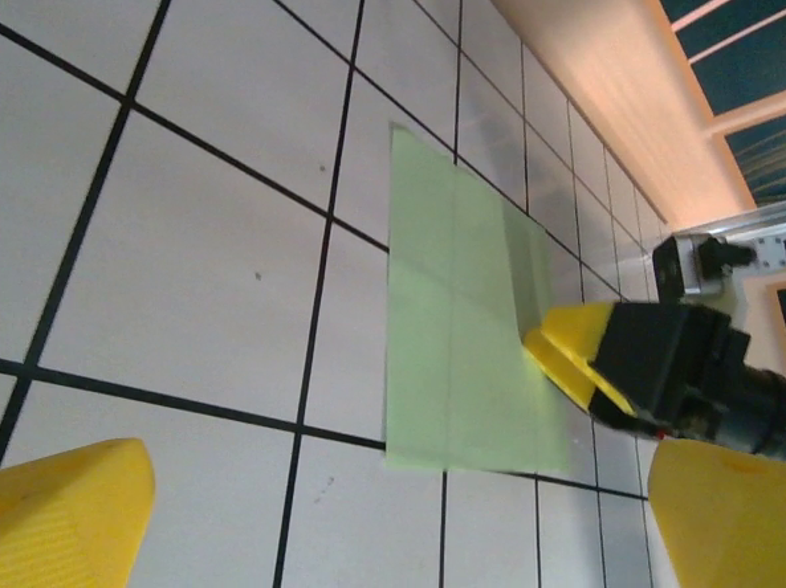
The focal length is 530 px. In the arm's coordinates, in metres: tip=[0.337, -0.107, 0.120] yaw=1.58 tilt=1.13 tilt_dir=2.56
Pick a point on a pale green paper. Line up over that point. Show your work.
Pale green paper: pixel (471, 403)
Spot straight below the gripper: (124, 471)
Gap right in the picture ≈ 0.192 m
Gap up in the picture ≈ 0.041 m
Picture right, in the arm's axes = (cos(yaw), sin(yaw)) = (cos(1.58), sin(1.58)) = (-0.009, 1.000)
Picture up, in the arm's axes = (-sin(yaw), cos(yaw)) = (-1.000, -0.009)
Move = gap right * picture right + gap up * picture up = 0.192 * (-0.009, 1.000) + 0.041 * (-1.000, -0.009) = (-0.043, 0.192) m
New position = tip + move = (0.337, -0.107) + (-0.043, 0.192) = (0.294, 0.085) m
Distance to move = sqrt((-0.043)^2 + 0.192^2) = 0.197 m
Lined up before moving (within 0.02 m)? 0.197 >= 0.02, so no
